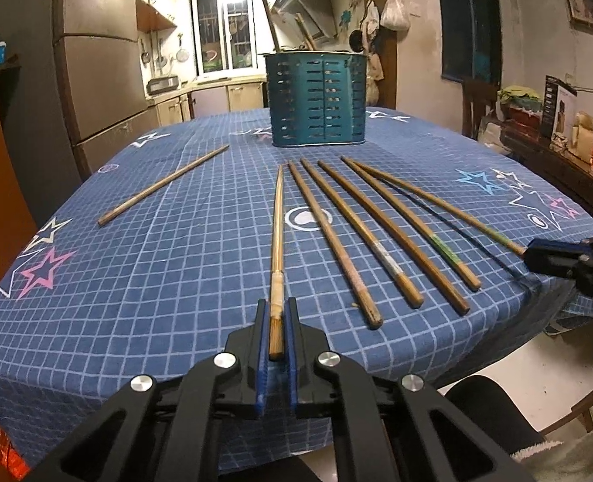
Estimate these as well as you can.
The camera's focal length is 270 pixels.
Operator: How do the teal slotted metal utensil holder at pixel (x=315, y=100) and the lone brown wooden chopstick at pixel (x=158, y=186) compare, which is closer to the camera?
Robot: lone brown wooden chopstick
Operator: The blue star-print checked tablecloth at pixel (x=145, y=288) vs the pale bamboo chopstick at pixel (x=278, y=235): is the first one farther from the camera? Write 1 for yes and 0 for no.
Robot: 0
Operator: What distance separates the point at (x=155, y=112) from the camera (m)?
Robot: 1.339
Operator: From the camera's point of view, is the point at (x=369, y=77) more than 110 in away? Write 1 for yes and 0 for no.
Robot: 0
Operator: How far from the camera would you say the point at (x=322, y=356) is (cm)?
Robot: 7.9
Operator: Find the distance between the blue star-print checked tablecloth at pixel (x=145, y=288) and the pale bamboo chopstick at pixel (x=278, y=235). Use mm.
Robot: 96
